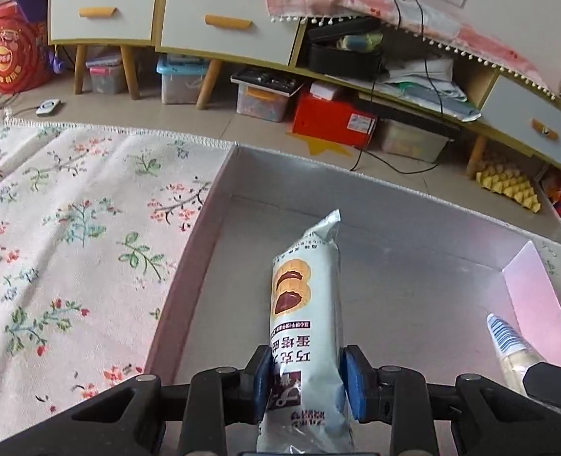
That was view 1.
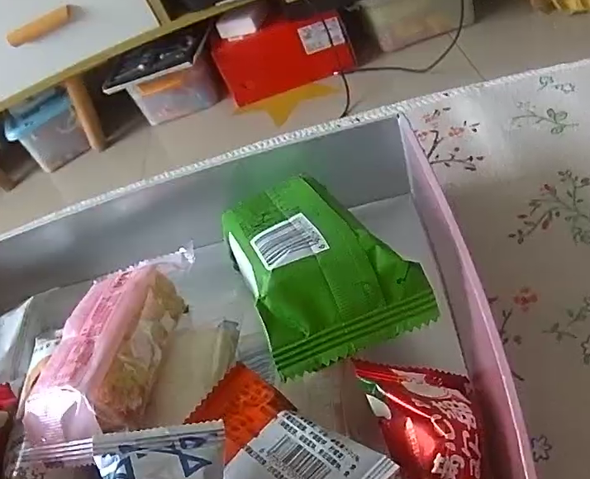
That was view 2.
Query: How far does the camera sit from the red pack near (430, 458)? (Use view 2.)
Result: approx. 159 millimetres
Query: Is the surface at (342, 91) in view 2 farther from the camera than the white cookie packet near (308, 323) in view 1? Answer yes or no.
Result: yes
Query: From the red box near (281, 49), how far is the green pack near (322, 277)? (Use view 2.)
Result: approx. 877 millimetres
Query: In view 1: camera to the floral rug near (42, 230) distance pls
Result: approx. 207 millimetres
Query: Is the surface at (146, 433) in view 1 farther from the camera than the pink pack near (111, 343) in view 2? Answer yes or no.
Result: no
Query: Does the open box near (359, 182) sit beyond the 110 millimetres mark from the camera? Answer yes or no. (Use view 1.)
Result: yes
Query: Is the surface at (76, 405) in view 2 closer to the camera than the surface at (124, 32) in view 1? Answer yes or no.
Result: yes
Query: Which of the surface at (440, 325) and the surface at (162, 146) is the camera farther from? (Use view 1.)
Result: the surface at (162, 146)
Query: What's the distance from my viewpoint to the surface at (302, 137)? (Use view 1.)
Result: approx. 1017 millimetres
